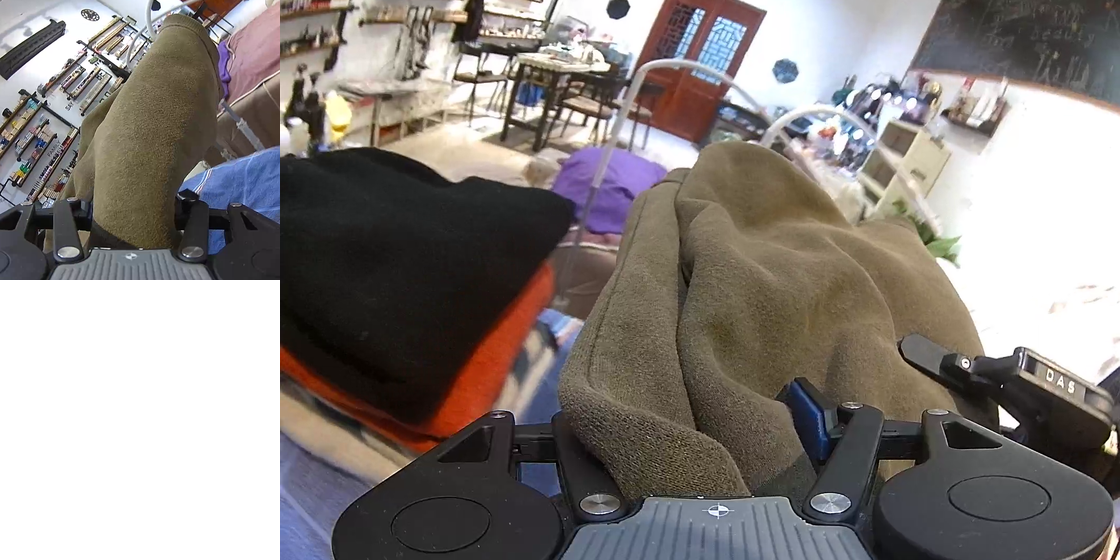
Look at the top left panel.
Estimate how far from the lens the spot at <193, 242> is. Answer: roughly 6 centimetres
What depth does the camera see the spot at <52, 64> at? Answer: roughly 310 centimetres
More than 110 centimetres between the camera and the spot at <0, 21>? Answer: yes
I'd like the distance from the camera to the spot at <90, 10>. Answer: roughly 418 centimetres
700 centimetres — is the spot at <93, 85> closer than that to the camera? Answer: yes
